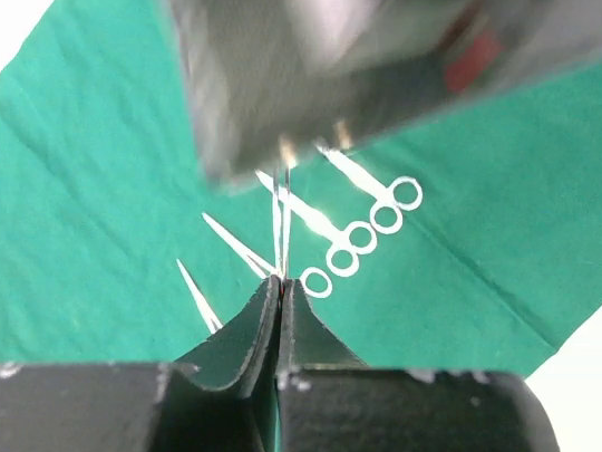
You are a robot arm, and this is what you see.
The camera's distance to pixel (130, 9) is greater than its distance to pixel (251, 311) by 33.3cm.
Pixel (103, 114) is at a depth of 44.6cm.
From pixel (251, 311) to pixel (487, 338) it is 33.3cm.
